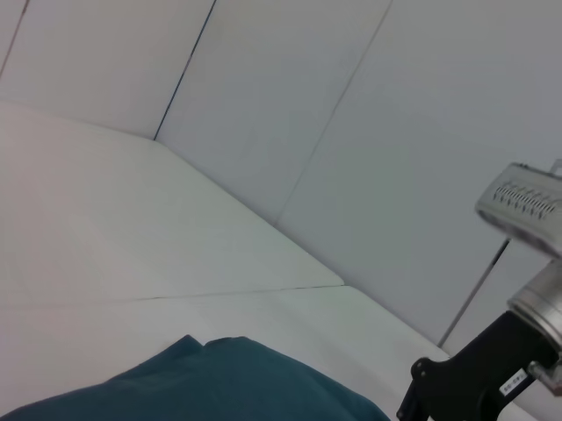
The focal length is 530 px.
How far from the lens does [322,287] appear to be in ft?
2.821

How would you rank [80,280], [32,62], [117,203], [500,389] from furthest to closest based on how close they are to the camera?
[32,62] > [117,203] > [80,280] > [500,389]

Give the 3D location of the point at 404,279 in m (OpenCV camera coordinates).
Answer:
(0.217, 0.110, 0.901)

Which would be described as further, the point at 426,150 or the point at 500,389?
the point at 426,150

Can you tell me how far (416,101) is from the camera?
90.5 centimetres

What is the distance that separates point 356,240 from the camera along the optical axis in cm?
95.6

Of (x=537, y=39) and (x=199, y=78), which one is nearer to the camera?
(x=537, y=39)

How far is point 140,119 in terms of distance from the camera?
116.6cm

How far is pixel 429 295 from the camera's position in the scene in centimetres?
87.7

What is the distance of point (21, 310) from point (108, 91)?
0.718 m

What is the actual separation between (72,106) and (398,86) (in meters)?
0.609

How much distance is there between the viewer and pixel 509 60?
824 mm

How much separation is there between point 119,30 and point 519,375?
0.901 metres

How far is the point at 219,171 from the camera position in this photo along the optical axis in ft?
3.737

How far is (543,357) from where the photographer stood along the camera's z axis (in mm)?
400

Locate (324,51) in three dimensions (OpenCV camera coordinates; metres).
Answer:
(0.092, -0.305, 1.004)

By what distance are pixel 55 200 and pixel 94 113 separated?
0.450 meters

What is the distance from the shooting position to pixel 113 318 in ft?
1.619

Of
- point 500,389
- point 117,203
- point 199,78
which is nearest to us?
point 500,389

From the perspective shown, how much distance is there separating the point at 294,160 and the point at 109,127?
39.9cm

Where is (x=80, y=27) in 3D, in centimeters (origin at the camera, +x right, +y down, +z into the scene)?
(-34.5, -33.1, 95.7)

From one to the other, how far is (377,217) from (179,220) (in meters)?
0.344
